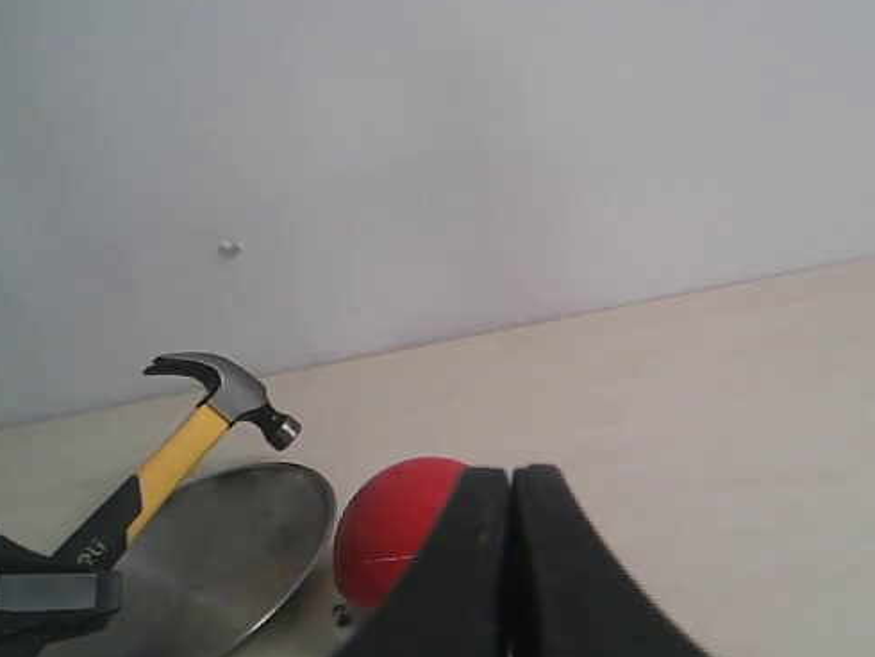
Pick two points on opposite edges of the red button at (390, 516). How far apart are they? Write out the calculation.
Physical size ≈ 7.4 cm
Endpoints: (345, 597), (424, 457)
Size in the image = sqrt((424 - 345)^2 + (597 - 457)^2) = 161 px
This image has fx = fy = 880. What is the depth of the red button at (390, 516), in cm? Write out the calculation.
Depth = focal length * physical size / size in the image = 880 * 7.4 / 161 = 40.4 cm
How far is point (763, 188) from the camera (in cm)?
62.8
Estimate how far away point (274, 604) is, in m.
0.48
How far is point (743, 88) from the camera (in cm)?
59.4
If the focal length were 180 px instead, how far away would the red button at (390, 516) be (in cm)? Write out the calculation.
Depth = focal length * physical size / size in the image = 180 * 7.4 / 161 = 8.3 cm
